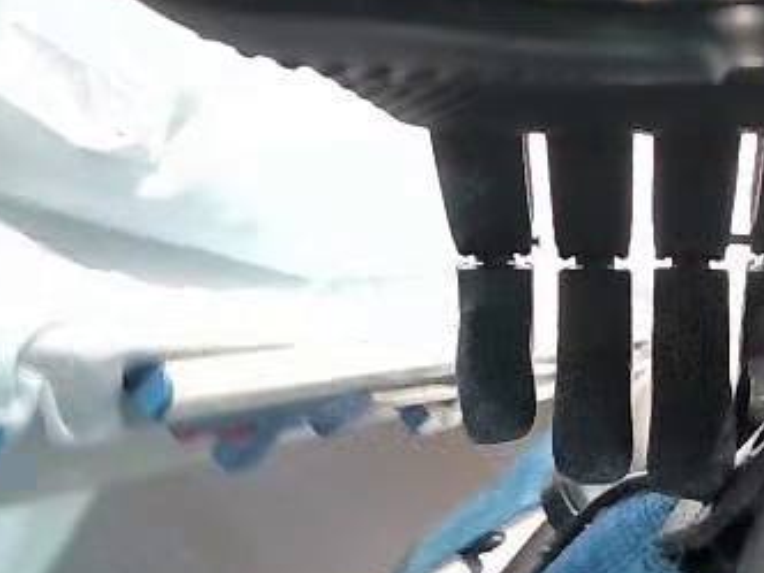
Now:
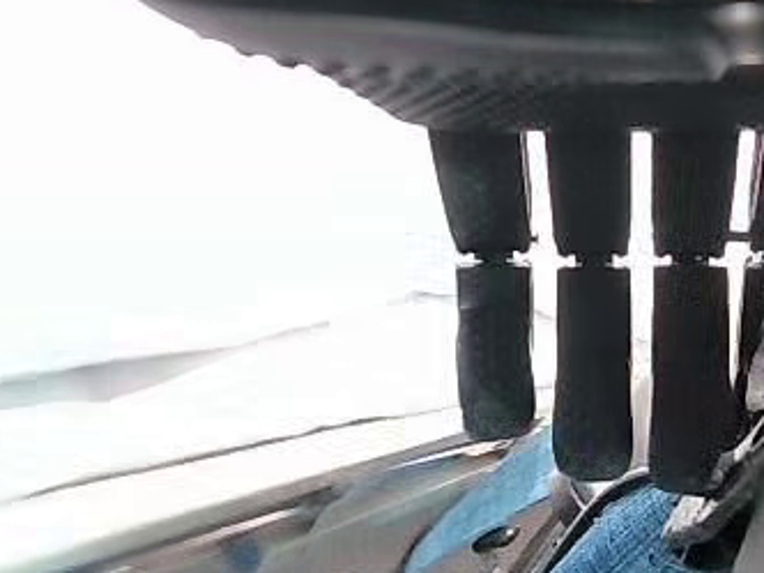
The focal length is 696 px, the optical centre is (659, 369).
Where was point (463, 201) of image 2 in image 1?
on the gripper
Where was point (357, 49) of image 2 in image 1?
on the gripper
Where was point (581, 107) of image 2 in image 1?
on the gripper
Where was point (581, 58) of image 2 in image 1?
on the gripper
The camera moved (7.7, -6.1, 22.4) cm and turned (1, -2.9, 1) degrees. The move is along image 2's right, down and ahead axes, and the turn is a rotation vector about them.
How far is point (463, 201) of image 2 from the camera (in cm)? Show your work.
Match in image 1: it moves with the camera, so can't triangulate
Depth: about 11.3 cm
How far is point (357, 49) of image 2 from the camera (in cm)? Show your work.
Match in image 1: it moves with the camera, so can't triangulate
Depth: about 7.0 cm
